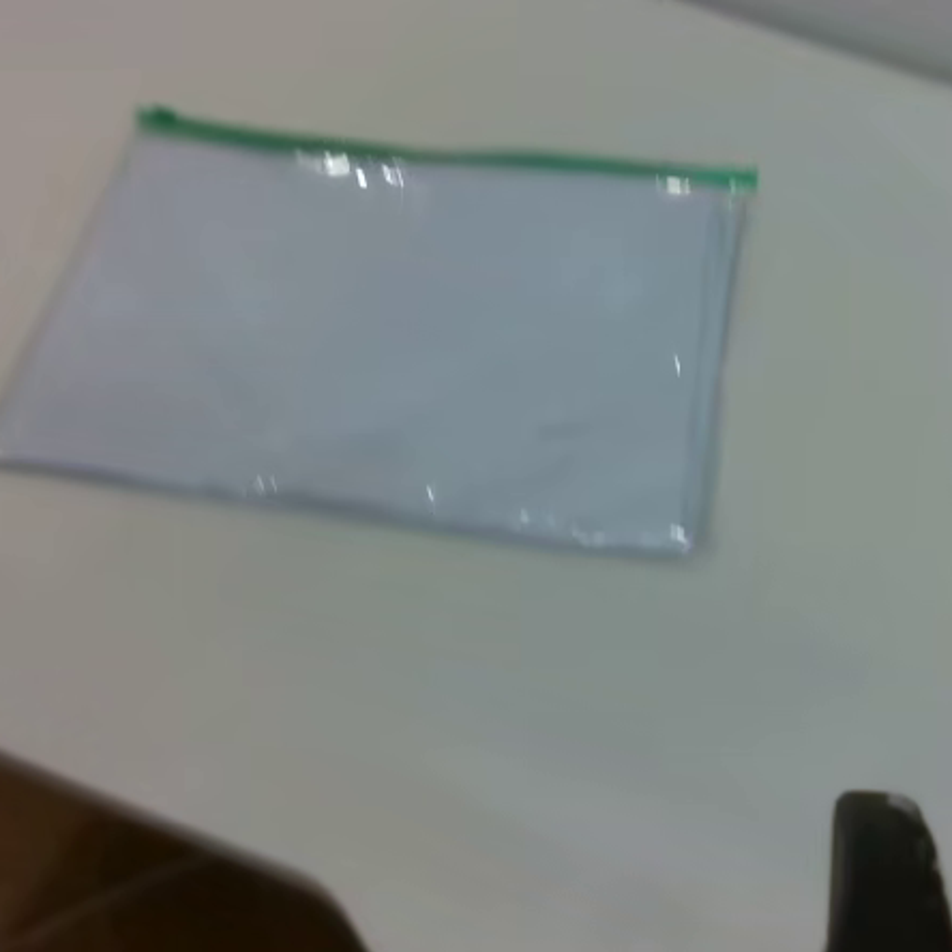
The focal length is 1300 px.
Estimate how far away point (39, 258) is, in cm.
61.3
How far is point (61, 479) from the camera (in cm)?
55.0
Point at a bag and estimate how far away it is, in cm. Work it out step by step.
Location: (406, 322)
Edge pixels: (68, 278), (722, 367)
Span in the image = sqrt((722 - 68)^2 + (367 - 278)^2) = 660 px
Actual span: about 30.5 cm
Depth = focal length * actual span / span in the image = 1300 * 30.5 / 660 = 60.1 cm
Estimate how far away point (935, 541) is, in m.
0.58
